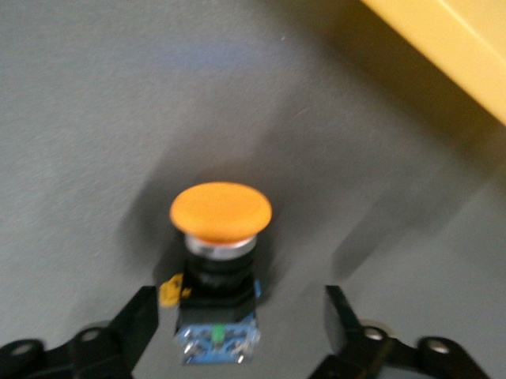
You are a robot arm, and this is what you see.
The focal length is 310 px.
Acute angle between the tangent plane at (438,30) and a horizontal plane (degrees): 4
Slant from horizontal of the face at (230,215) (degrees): 67
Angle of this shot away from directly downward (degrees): 23
